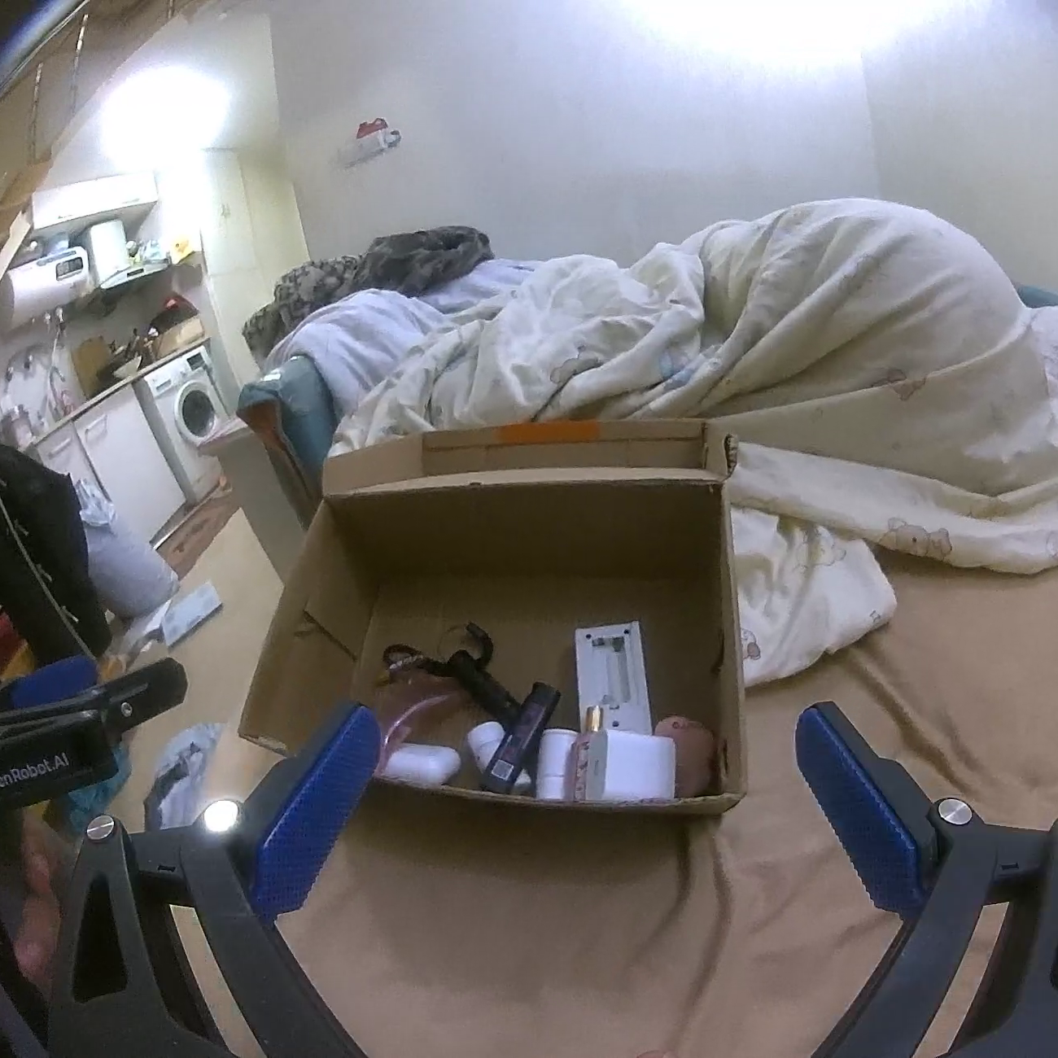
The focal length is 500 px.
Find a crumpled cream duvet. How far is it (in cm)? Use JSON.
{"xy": [840, 365], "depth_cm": 42.1}
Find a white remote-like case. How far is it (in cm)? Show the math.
Position in the image: (613, 671)
Edges: (576, 685), (646, 677)
Span in pixels = √((646 − 576)² + (685 − 677)²) = 70 px
Real span ≈ 4.5 cm
Depth = focal length × real span / span in pixels = 500 × 4.5 / 70 = 32.1 cm
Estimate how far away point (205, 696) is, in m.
1.014
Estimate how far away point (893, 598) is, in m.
0.337
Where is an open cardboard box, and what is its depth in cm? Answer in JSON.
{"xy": [513, 528], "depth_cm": 34.4}
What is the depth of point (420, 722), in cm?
32.4
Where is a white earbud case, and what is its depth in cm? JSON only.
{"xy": [419, 763], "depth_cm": 27.8}
